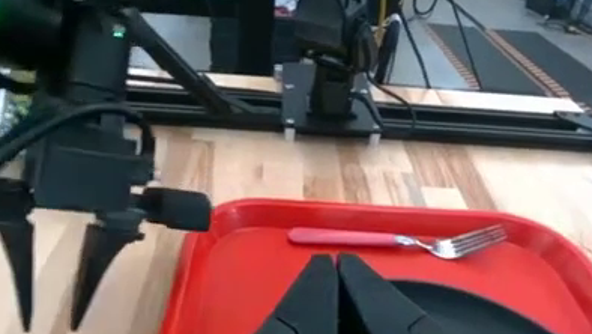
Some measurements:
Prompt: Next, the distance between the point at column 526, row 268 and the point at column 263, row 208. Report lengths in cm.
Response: ~24.4 cm

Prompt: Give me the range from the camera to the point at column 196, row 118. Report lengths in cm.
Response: ~61.2 cm

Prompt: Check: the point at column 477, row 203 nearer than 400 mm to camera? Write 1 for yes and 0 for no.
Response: 0

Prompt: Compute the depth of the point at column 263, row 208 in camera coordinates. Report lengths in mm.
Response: ~458 mm

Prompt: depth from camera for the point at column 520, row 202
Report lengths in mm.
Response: ~535 mm

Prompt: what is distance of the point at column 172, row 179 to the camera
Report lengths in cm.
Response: ~51.3 cm

